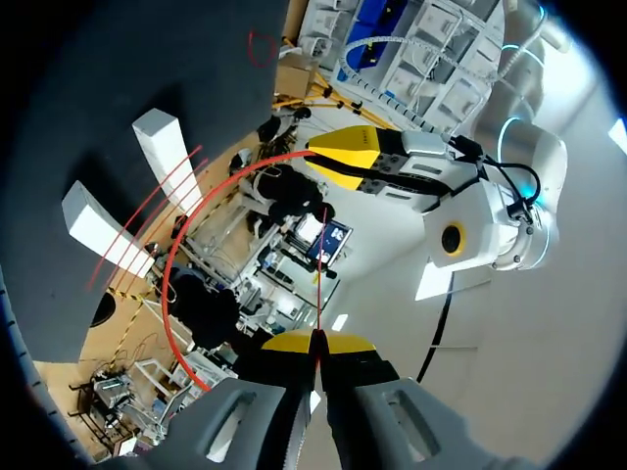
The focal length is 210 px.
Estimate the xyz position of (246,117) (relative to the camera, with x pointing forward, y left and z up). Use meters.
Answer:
(0.576, 0.244, 0.409)

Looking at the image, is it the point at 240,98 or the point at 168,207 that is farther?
the point at 168,207

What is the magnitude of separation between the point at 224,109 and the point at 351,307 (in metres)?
4.715

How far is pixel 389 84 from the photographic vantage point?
1190 millimetres

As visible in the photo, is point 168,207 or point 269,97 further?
point 168,207

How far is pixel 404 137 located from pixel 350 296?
5436 mm

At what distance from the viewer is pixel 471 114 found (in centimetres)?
100.1

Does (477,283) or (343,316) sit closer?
(477,283)

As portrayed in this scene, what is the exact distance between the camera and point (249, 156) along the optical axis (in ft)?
6.848

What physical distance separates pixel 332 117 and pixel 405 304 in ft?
8.774

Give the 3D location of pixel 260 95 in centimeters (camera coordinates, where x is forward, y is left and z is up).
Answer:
(54.8, 19.7, 48.2)

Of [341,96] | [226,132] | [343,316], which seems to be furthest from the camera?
[343,316]

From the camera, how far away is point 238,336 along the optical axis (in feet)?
5.288

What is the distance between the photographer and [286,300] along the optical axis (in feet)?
19.002

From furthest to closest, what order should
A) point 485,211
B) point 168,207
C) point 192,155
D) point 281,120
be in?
point 281,120, point 168,207, point 192,155, point 485,211

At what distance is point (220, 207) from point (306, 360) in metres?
2.460

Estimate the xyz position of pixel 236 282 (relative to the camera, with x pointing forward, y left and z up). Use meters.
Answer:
(1.827, 0.783, -0.407)

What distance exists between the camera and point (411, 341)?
1.942 meters

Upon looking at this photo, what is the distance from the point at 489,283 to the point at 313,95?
226.5 centimetres

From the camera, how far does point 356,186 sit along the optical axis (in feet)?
0.539

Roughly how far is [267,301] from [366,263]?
2496 mm

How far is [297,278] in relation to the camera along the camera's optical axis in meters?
5.912

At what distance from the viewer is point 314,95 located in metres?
1.489
